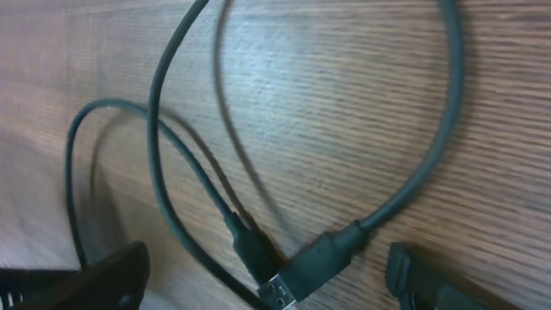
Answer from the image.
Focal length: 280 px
Is the silver-tipped USB plug at pixel (306,269) left or right of the gripper, and by how much? Report lengths in centimetres.
Answer: right 1.3 cm
How much farther forward along the gripper's axis is the silver-tipped USB plug at pixel (306,269) than the fingertips? Report lengths in centimetres.
Answer: 0.7 cm
